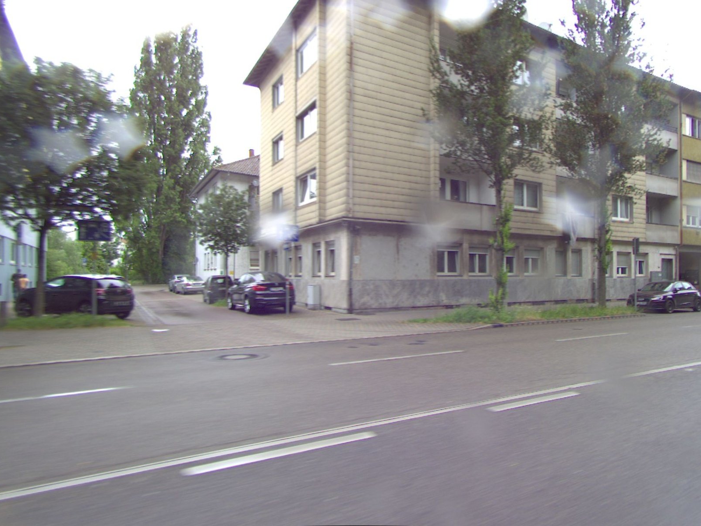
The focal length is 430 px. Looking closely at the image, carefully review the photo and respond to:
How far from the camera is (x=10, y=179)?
38.1 ft

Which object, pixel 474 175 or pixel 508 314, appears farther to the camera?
pixel 474 175

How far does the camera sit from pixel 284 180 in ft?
73.0

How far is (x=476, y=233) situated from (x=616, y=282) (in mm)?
11615

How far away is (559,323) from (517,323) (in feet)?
4.09

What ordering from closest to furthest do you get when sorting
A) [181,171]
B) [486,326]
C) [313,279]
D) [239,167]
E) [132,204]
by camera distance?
[486,326] < [132,204] < [313,279] < [239,167] < [181,171]

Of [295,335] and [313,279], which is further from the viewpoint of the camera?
[313,279]

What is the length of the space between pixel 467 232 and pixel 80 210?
1483 centimetres

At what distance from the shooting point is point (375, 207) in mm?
17137

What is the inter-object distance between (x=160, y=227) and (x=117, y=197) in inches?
1832

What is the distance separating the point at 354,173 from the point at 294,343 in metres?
8.58

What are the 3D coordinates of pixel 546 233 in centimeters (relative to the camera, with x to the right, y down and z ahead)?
(1014, -147, 2215)

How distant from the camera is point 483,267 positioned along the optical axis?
20.3 m

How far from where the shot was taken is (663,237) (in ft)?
89.4

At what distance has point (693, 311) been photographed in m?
16.5

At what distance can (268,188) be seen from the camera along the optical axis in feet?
80.3

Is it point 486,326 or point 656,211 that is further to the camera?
point 656,211

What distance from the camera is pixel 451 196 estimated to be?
72.4 ft

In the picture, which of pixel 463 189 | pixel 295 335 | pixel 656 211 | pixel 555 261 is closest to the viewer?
pixel 295 335

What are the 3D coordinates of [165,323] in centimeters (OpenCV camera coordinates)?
(-567, 177, 1334)

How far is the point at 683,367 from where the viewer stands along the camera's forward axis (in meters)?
6.81

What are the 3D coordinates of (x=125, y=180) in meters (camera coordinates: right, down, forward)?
(-6.68, -2.35, 13.00)

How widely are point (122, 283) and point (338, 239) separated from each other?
755 centimetres
